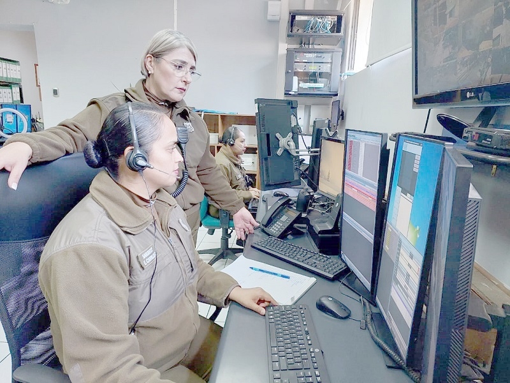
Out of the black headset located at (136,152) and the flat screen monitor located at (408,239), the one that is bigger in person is the flat screen monitor.
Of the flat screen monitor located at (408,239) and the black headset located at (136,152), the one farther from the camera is the black headset.
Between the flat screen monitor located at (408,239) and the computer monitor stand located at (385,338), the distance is 286 mm.
